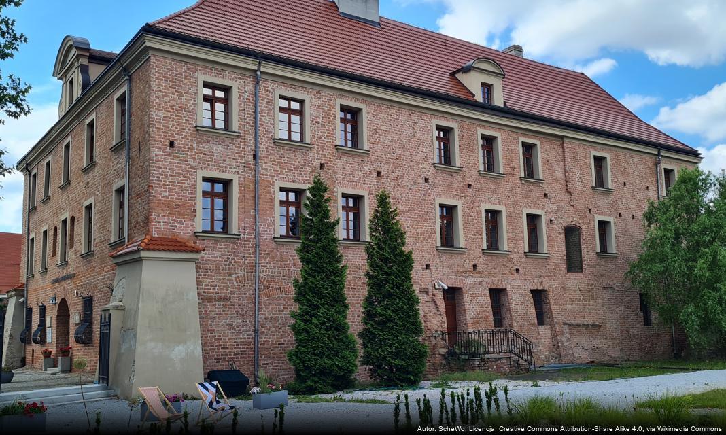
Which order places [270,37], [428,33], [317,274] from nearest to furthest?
[317,274] < [270,37] < [428,33]

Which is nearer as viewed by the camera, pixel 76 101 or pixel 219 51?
pixel 219 51

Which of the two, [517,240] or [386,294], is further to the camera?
[517,240]

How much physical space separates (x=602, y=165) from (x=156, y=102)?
1812cm

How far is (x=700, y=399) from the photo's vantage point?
41.1 feet

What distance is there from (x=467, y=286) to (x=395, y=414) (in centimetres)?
1600

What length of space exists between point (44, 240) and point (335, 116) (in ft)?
43.4

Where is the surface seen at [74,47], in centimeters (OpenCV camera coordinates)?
(-980, -576, 2414)

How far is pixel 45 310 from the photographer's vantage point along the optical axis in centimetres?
2584

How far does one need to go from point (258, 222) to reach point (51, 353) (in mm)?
10087

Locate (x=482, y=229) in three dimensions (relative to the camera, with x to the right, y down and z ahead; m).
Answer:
(4.11, 0.41, 24.34)

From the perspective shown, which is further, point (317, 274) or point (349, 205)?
point (349, 205)

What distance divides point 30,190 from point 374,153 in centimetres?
1577

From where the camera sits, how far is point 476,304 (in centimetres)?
2366

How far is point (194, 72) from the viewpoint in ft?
63.3

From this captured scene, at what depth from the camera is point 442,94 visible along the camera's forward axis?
2398 centimetres

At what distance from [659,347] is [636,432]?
848 inches

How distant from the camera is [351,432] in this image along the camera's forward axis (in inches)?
380

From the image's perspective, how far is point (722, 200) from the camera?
25641mm

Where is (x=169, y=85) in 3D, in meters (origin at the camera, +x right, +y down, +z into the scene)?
(-5.12, -3.50, 18.81)

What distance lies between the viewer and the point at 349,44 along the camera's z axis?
24250 millimetres

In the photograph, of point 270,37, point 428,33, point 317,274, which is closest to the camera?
point 317,274

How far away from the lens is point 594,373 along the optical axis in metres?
21.1
